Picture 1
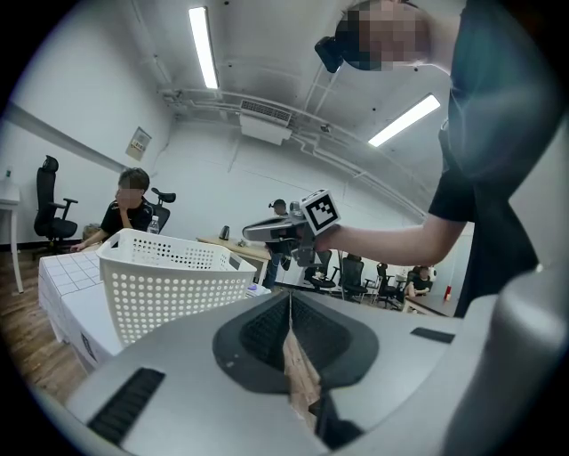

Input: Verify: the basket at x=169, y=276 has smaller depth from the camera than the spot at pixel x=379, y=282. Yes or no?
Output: Yes.
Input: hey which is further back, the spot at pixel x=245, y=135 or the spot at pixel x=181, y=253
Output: spot at pixel x=245, y=135
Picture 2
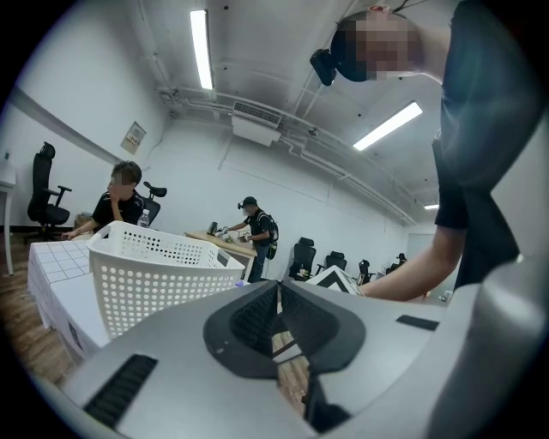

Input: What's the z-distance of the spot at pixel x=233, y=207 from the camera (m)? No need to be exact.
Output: 2.7
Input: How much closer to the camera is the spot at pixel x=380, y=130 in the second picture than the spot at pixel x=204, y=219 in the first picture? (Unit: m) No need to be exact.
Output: 1.2
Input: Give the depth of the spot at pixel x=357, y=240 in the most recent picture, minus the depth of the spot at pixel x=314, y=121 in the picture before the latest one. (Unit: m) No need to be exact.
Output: 1.0
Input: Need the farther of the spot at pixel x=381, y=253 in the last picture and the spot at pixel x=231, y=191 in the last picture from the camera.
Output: spot at pixel x=381, y=253 in the last picture
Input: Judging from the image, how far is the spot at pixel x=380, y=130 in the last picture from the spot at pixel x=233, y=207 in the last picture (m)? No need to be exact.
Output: 3.0
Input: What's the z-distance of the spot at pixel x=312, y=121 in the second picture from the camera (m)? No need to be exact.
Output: 2.4
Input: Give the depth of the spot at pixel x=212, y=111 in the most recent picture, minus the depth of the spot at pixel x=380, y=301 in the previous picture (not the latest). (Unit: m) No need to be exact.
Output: -0.4
